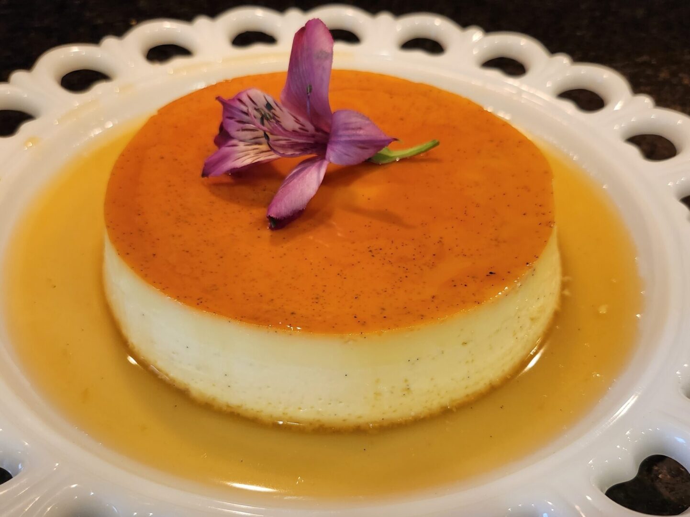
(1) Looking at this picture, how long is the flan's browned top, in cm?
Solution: about 13.7 cm
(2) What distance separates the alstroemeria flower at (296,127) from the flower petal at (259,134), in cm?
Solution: about 1.3 cm
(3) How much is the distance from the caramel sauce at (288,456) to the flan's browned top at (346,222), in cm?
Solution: about 7.3 cm
